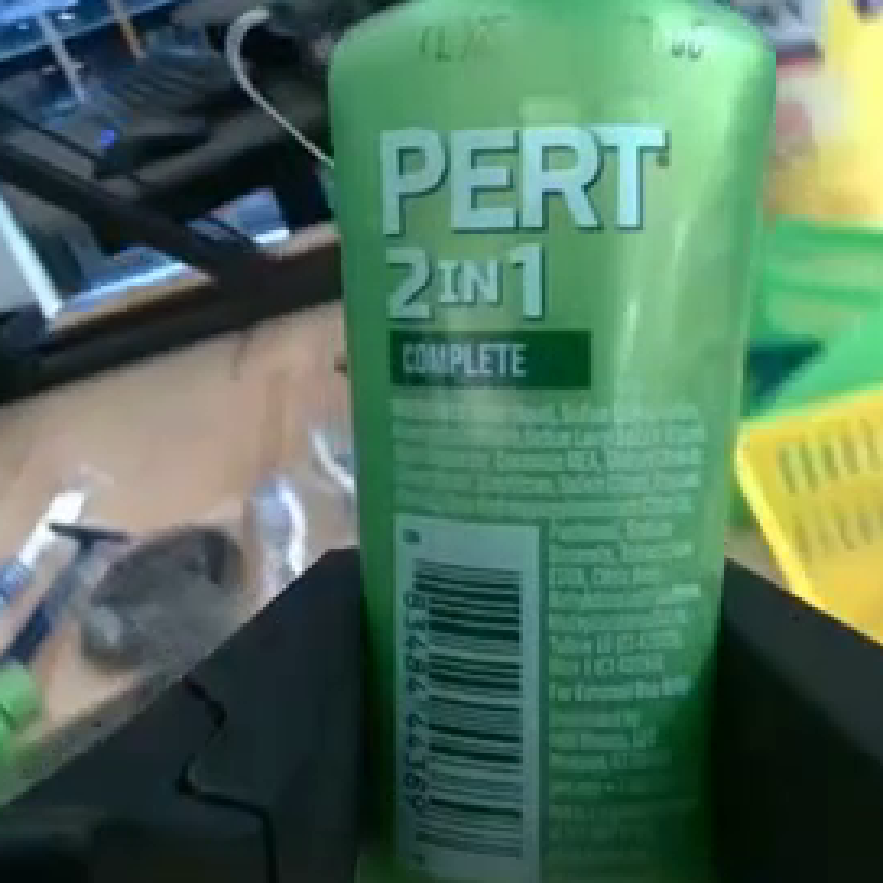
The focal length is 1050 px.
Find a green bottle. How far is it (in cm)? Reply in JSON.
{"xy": [553, 371], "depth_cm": 7.9}
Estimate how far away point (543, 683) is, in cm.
8.2
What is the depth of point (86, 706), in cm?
42.6
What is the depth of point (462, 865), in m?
0.085
